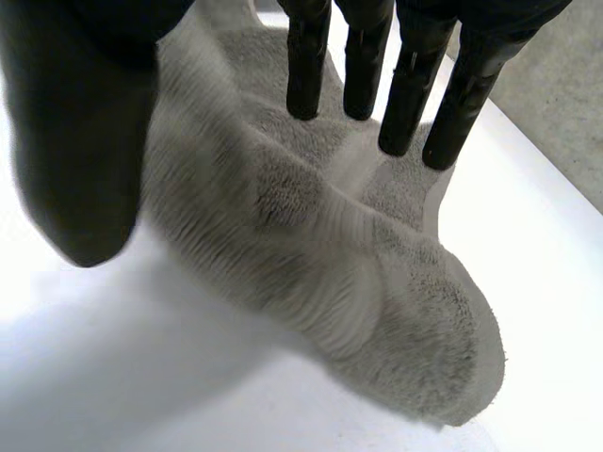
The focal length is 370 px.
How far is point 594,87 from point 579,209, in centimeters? 18.4
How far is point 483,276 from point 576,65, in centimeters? 39.7
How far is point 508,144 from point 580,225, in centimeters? 15.0
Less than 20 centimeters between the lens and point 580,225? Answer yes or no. No.
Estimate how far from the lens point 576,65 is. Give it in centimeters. 55.6
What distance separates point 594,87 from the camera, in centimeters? 54.7
